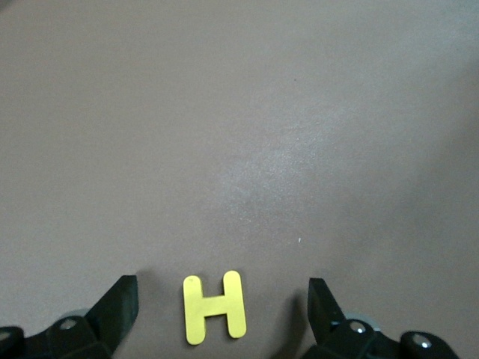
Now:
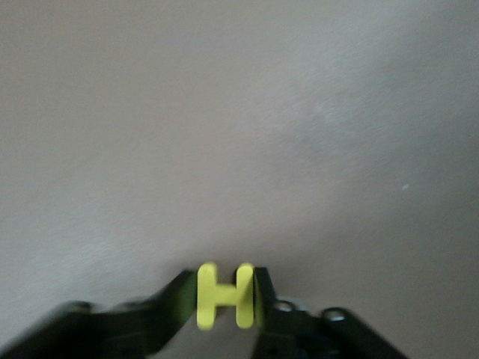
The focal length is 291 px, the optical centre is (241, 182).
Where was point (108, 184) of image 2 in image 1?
out of view
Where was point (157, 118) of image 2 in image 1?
[46, 190]
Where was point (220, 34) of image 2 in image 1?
[117, 110]
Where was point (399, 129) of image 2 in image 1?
[287, 188]
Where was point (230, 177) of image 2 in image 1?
[124, 247]
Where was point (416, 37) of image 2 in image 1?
[292, 111]
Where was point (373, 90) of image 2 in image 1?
[261, 155]
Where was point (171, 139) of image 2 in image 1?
[60, 211]
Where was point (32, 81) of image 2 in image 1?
out of view
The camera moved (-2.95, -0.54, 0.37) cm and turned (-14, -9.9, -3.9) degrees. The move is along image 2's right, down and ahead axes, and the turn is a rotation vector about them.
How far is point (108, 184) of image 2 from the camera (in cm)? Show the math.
In image 1: out of view, so can't triangulate
Estimated depth ≈ 16.5 cm
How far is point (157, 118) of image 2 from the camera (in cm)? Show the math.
In image 1: (46, 190)
Lens distortion: small
Corrected for the turn = (46, 190) rotated by (14, 9.9, 3.9) degrees = (110, 109)
Shift in x = 110 - 157 = -47 px
Pixels from centre = 110 - 241 = -131 px
Depth = (focal length × move right - pixels from centre × move ahead) / shift = (291 × (-2.95) - (-131) × 0.37) / (-47) = (-858.45 - (-48.47)) / (-47) = -809.98 / (-47) = 17.2 cm
